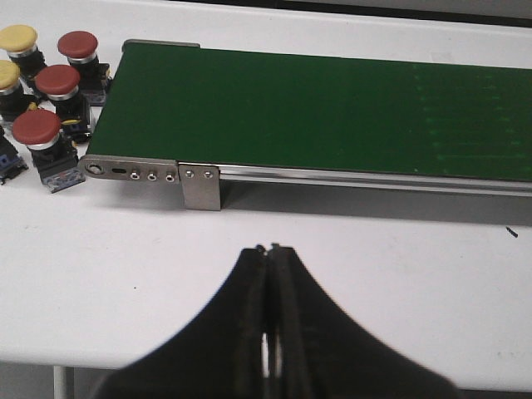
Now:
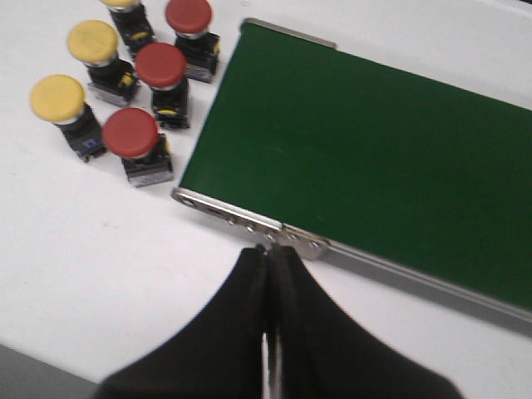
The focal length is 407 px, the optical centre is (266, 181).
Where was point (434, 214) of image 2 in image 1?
[297, 133]
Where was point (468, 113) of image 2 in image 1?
[307, 69]
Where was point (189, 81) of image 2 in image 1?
[91, 108]
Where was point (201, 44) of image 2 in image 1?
[93, 68]
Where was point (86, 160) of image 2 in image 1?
[3, 183]
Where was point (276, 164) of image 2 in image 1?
[165, 125]
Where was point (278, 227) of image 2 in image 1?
[174, 163]
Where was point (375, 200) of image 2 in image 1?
[250, 133]
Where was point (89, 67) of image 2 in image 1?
out of view
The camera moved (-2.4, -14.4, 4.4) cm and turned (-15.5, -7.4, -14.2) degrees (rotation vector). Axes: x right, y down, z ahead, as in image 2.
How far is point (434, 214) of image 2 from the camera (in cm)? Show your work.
In image 1: (297, 133)
Lens distortion: small
Corrected for the turn = (297, 133) rotated by (15.5, 7.4, 14.2) degrees = (381, 31)
Parallax in y = 31 - 214 = -183 px
Pixels from centre = 31 - 181 = -150 px
Depth = (focal length · move down - pixels from centre · move ahead) / parallax = (407 · (-14.4) - (-150) · 4.4) / (-183) = (-5860.8 - (-660)) / (-183) = -5200.8 / (-183) = 28.4 cm
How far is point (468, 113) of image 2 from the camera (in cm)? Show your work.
In image 1: (307, 69)
Lens distortion: small
Corrected for the turn = (307, 69) rotated by (15.5, 7.4, 14.2) degrees = (415, -43)
Parallax in y = -43 - 113 = -156 px
Pixels from centre = -43 - 181 = -224 px
Depth = (focal length · move down - pixels from centre · move ahead) / parallax = (407 · (-14.4) - (-224) · 4.4) / (-156) = (-5860.8 - (-985.6)) / (-156) = -4875.2 / (-156) = 31.3 cm
